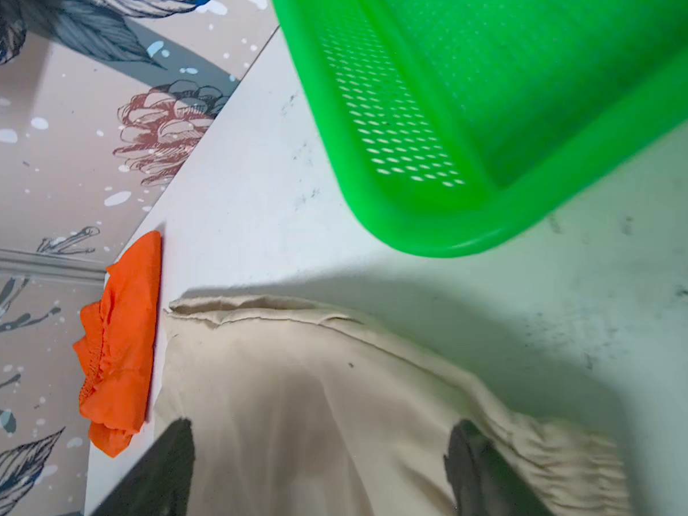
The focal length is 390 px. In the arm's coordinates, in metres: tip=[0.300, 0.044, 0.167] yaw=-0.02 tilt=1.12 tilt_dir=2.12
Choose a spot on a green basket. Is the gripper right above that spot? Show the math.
Green basket: pixel (516, 24)
Spot straight below the gripper: (509, 415)
Offset right in the image ≈ 0.030 m
Offset up in the image ≈ 0.208 m
Image right, in the arm's axes = (cos(yaw), sin(yaw)) = (cos(-0.02), sin(-0.02)) = (1.000, -0.020)
Image up, in the arm's axes = (-sin(yaw), cos(yaw)) = (0.020, 1.000)
Move = offset right × image right + offset up × image up = 0.030 × (1.000, -0.020) + 0.208 × (0.020, 1.000) = (0.034, 0.207) m
Target = tip + move = (0.300, 0.044) + (0.034, 0.207) = (0.334, 0.251) m
Length of the move = √(0.034² + 0.207²) = 0.210 m
Lined up (within 0.02 m)? 0.210 ≥ 0.02, so no
